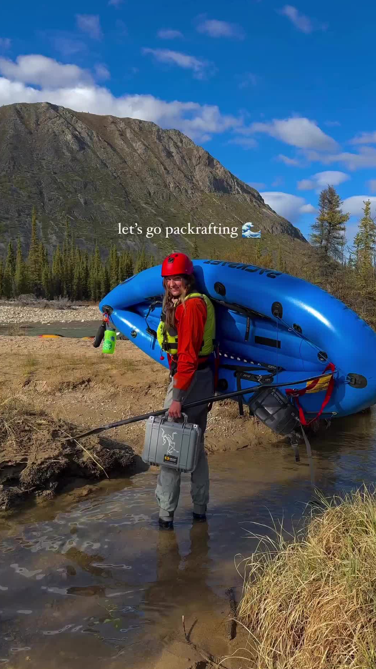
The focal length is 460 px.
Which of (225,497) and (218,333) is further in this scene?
(218,333)

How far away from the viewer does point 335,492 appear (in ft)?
16.3

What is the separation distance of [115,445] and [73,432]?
1.83 feet

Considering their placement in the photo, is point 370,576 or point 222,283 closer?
point 370,576

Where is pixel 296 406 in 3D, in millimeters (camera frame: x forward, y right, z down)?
(5119, 1194, 794)

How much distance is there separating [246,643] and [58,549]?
5.51ft

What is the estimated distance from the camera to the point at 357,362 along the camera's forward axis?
4772 millimetres

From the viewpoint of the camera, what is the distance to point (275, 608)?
242cm

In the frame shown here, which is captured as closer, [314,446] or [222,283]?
[222,283]

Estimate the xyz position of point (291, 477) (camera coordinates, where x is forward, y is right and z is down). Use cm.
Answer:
(535, 120, 165)

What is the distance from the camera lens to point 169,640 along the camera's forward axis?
8.26 feet

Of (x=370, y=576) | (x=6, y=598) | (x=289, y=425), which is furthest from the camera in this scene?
(x=289, y=425)

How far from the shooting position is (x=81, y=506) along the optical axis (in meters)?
4.36

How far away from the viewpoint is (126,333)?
7.38 metres

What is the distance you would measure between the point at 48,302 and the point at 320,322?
4829cm

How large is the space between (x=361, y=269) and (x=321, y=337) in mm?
18513

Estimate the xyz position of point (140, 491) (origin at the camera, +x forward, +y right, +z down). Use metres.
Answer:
(4.80, -0.49, 1.62)

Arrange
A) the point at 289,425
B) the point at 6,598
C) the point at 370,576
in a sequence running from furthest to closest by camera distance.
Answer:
1. the point at 289,425
2. the point at 6,598
3. the point at 370,576

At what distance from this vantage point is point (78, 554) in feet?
11.4

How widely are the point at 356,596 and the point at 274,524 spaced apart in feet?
5.42

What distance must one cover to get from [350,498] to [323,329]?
5.52 ft

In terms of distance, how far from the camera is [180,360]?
12.0ft

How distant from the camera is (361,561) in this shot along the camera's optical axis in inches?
99.2
